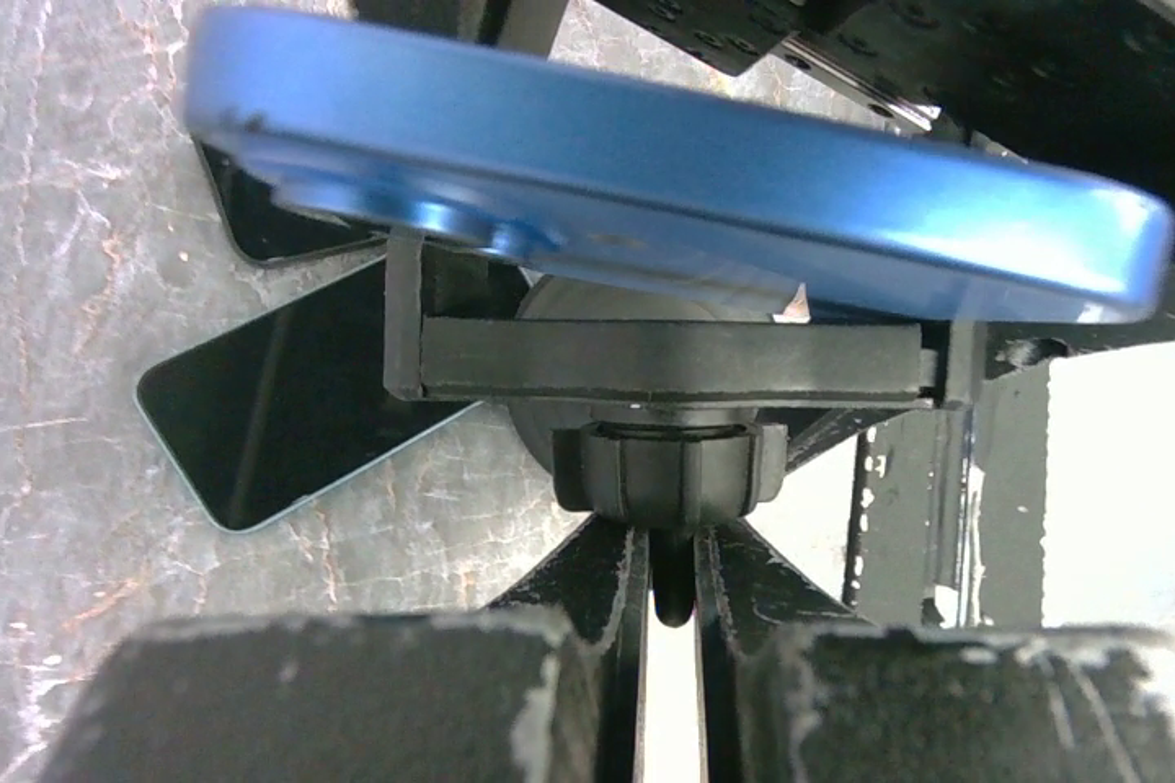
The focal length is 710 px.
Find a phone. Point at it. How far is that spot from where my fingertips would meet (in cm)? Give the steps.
Where the fingertips would meet: at (680, 481), depth ≈ 14.9 cm
Phone: at (273, 411), depth ≈ 26.5 cm
Forward = object depth - fingertip depth = 26.5 - 14.9 = 11.6 cm
Right of the fingertips ≈ -15.5 cm
Down from the fingertips ≈ -1.1 cm
Straight-line distance = sqrt(forward^2 + right^2 + down^2) = sqrt(11.6^2 + (-15.5)^2 + (-1.1)^2) = 19.4 cm
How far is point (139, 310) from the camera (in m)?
0.259
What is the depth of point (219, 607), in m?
0.253
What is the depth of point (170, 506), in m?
0.253
